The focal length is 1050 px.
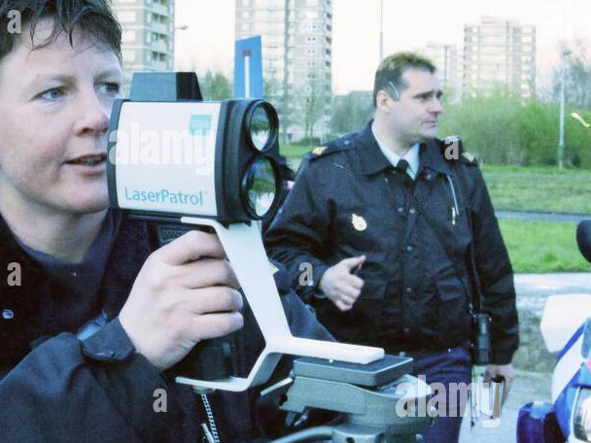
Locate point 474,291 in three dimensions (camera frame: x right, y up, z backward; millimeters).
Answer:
(794, -314, -4861)

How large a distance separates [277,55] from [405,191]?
24.8 metres

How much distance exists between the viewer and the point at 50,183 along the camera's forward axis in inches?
60.8

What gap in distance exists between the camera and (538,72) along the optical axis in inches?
769

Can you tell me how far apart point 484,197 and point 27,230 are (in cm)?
354

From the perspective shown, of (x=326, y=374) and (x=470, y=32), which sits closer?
(x=326, y=374)

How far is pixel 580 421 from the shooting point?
10.2ft

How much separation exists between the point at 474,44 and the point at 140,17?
58.4 feet

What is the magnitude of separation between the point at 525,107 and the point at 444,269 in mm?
17433

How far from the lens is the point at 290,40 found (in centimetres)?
2679

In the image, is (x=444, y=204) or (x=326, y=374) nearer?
(x=326, y=374)

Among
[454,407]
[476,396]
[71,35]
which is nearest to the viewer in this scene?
[71,35]

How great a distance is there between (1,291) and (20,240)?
151mm

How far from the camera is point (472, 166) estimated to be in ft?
16.5

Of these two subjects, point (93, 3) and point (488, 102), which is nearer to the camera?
point (93, 3)

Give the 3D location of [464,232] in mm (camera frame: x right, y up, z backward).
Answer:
(733, -48, -4760)

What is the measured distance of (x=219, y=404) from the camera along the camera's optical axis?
150 centimetres

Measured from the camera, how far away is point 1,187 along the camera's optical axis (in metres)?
1.68

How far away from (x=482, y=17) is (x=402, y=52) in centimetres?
3153

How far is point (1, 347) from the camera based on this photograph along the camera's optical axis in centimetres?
149

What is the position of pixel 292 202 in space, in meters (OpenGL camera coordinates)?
(-0.02, 0.09, -4.83)

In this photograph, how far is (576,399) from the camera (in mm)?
3134

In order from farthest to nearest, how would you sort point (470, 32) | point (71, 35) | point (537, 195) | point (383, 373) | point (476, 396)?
point (470, 32)
point (537, 195)
point (476, 396)
point (71, 35)
point (383, 373)
